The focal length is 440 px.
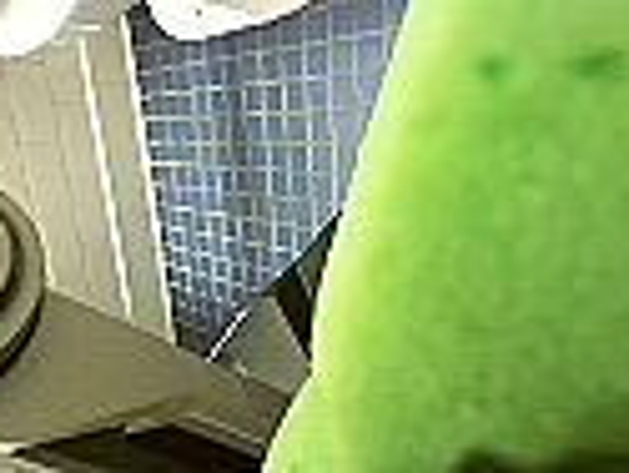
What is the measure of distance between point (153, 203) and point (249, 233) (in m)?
0.365

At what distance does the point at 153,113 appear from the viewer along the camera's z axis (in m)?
1.072

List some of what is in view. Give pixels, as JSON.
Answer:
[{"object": "sponge", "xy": [561, 228]}]

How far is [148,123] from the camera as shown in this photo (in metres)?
1.095

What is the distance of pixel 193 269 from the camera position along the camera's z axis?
111.2cm

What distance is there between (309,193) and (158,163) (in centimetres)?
48.8

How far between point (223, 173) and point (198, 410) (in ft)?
2.481

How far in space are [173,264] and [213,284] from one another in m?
0.162

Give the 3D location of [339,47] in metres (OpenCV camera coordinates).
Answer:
(0.041, -0.298, 0.695)

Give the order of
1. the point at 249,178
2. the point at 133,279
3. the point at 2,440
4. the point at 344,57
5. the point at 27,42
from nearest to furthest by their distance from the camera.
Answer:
the point at 2,440
the point at 27,42
the point at 344,57
the point at 249,178
the point at 133,279

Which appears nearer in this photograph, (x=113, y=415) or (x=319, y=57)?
(x=113, y=415)

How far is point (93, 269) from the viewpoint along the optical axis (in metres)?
1.086

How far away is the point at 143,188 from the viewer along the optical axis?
1.141m

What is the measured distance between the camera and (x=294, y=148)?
2.645ft

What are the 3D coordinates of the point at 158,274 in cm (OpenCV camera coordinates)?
(-41.7, 10.2, 120.6)

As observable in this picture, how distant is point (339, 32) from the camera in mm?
689

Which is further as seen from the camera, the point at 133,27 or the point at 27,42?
the point at 133,27

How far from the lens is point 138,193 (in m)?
1.135
